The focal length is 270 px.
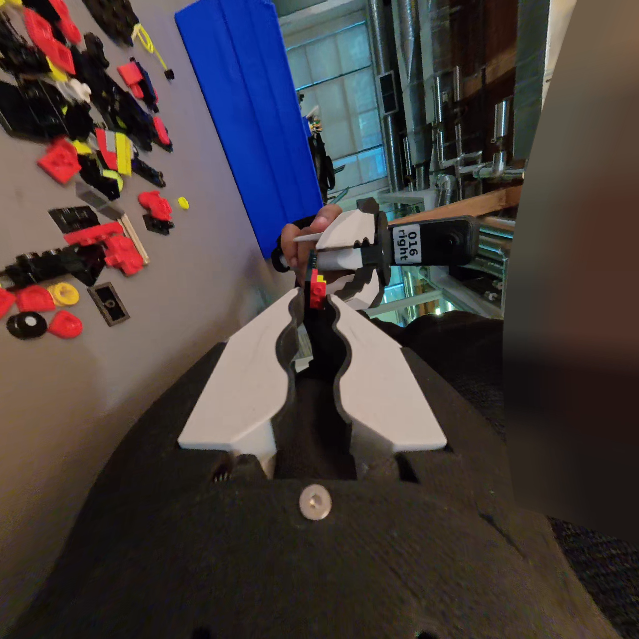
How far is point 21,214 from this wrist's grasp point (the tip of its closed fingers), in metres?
0.12

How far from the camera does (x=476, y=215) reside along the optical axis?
107.55 inches

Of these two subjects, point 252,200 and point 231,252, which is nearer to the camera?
point 231,252

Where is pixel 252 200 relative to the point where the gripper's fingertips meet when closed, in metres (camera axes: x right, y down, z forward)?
(-0.089, -0.143, 0.202)

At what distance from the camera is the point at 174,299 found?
0.497ft

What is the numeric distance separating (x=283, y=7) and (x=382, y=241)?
21.104ft

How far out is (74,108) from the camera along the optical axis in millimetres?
108

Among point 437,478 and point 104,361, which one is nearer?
point 437,478

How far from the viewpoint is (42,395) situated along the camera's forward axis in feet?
0.25

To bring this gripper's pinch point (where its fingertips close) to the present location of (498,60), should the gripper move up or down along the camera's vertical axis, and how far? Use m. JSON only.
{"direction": "up", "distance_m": 2.768}

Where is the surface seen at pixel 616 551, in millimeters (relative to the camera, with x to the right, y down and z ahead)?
(165, 129, 149)

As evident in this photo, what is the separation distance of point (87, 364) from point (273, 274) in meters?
0.34

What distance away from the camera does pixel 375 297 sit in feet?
0.80

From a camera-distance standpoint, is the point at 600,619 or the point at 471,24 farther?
the point at 471,24

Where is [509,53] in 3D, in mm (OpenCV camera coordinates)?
(1921, -2697, 2717)

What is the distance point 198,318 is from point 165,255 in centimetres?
4.1

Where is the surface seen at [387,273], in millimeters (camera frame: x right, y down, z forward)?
(70, -48, 276)

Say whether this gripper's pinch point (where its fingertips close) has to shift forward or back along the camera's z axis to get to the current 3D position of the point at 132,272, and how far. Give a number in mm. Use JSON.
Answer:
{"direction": "back", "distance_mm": 36}

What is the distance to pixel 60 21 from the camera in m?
0.11

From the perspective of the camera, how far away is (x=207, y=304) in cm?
18.8

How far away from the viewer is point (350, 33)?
4940 mm

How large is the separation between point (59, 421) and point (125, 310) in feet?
0.16

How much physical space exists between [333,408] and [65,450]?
269 mm

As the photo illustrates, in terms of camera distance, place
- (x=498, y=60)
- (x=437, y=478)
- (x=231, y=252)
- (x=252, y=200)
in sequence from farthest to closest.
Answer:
(x=498, y=60), (x=252, y=200), (x=231, y=252), (x=437, y=478)

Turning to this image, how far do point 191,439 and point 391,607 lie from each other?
0.165 ft

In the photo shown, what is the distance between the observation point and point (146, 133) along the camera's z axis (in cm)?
15.3

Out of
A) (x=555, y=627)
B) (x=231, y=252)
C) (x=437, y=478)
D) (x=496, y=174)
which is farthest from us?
(x=496, y=174)
